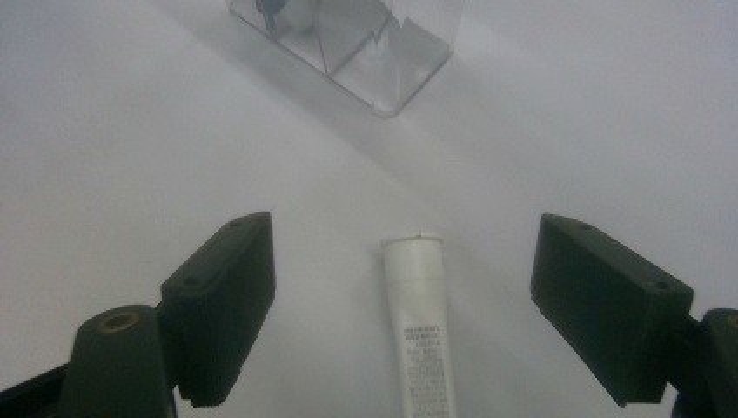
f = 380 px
measured depth of point x=460, y=270: 7 in
measured depth of the small white cylindrical tube seen at x=420, y=323: 6 in
measured depth of point x=300, y=37: 7 in
measured depth of point x=284, y=197: 7 in
measured depth of point x=630, y=94: 8 in
measured depth of point x=415, y=239: 6 in
point x=246, y=107 depth from viewpoint: 8 in
